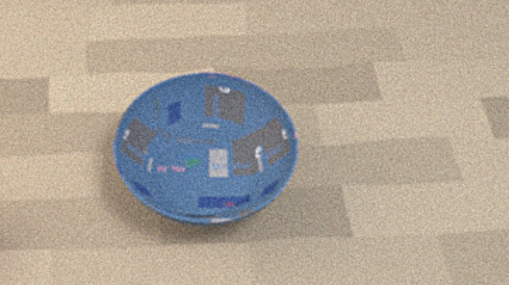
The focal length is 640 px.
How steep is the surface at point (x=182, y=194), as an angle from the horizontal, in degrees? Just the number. 0
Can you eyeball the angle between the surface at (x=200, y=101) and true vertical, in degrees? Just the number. 35
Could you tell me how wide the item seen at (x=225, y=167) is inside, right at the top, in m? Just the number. 0.116
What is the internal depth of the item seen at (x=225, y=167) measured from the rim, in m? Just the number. 0.040
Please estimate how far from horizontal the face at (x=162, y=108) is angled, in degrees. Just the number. 57
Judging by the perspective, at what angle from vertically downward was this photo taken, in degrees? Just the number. 36
